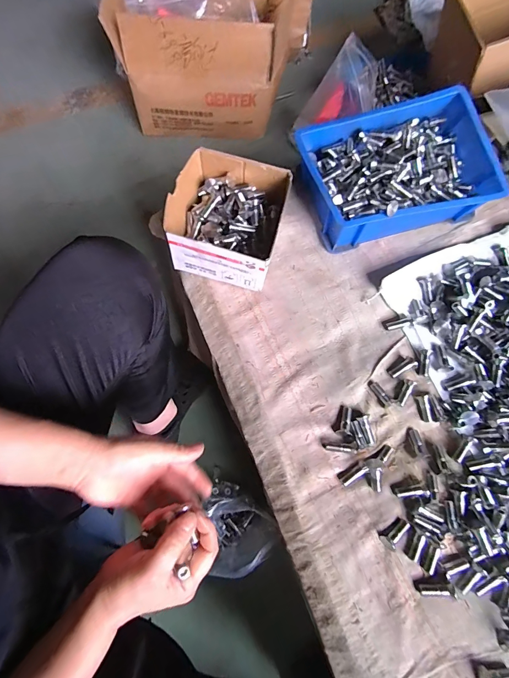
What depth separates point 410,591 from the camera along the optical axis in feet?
1.26

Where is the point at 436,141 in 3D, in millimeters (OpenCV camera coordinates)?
(271, -295, 519)

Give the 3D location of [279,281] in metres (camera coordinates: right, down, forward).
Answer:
(0.036, -0.083, 0.501)

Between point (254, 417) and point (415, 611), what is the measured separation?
0.27m

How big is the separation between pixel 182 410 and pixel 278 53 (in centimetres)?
85.8

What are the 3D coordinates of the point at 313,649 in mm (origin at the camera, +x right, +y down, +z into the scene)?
(105, 549, 615)

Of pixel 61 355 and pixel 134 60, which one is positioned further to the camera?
pixel 134 60

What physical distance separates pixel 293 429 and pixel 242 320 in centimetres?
15.8

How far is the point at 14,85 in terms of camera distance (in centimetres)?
108.7

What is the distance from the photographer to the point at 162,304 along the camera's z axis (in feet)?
1.42

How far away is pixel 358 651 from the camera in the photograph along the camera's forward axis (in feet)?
1.18

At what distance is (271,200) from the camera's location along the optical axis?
1.659ft

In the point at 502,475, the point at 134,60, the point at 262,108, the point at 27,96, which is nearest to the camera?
the point at 502,475

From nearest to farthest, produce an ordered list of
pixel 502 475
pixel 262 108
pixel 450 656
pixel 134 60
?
pixel 450 656 → pixel 502 475 → pixel 134 60 → pixel 262 108

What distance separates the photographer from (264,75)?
84.6 centimetres

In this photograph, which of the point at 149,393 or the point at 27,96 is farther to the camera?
the point at 27,96

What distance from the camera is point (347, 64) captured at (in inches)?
31.24

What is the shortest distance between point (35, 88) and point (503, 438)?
1.48 m

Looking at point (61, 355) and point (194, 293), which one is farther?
point (194, 293)

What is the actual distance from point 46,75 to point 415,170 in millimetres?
1220

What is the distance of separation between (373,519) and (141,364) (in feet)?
1.11

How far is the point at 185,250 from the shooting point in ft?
1.44

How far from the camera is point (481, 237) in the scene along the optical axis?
54.2cm
